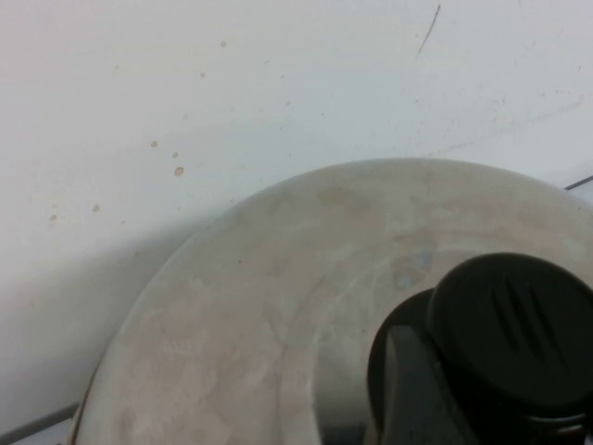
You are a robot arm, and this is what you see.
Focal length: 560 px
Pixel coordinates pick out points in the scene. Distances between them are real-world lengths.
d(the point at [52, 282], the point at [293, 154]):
147 millimeters
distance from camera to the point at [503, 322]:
103 millimeters
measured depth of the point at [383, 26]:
297 millimeters
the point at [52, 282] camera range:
292 millimeters
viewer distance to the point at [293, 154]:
322 millimeters
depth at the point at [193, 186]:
299 millimeters
